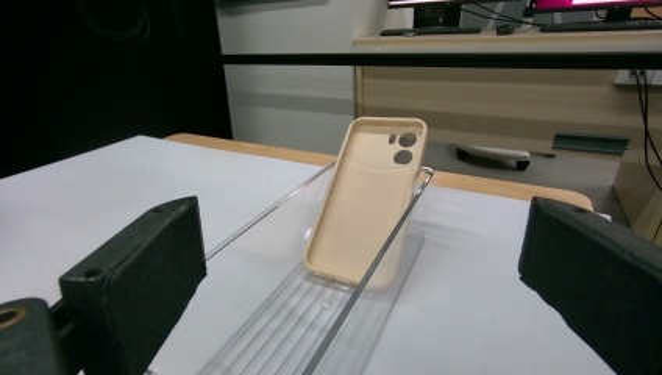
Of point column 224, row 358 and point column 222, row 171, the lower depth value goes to point column 224, row 358.
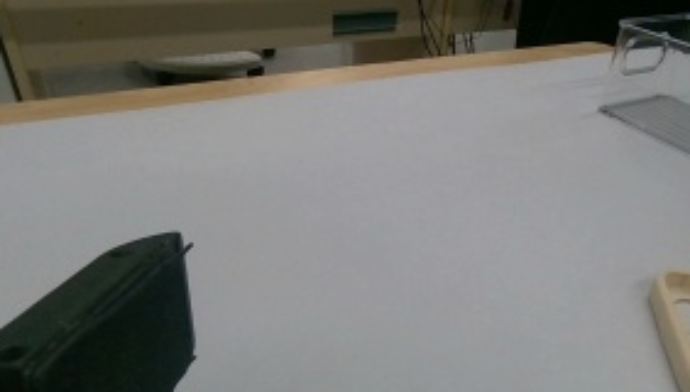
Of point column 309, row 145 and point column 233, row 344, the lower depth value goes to point column 233, row 344.
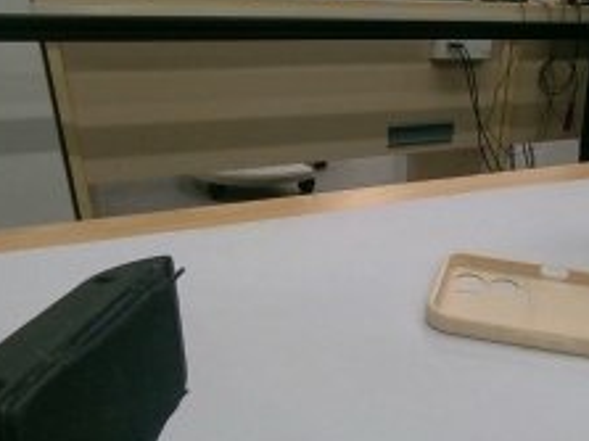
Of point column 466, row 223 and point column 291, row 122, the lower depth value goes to point column 466, row 223.
